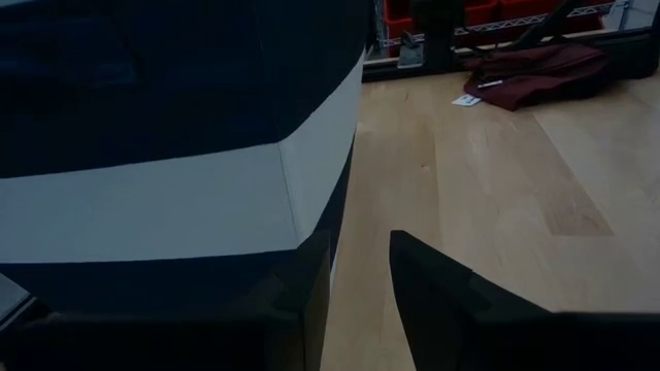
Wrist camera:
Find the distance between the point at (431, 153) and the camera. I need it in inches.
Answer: That's 16.7 in.
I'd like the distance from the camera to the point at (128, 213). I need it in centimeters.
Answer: That's 17.4 cm.
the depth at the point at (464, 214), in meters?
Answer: The point at (464, 214) sits about 0.319 m away.
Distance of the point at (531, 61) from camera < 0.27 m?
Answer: no
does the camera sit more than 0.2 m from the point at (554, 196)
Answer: yes
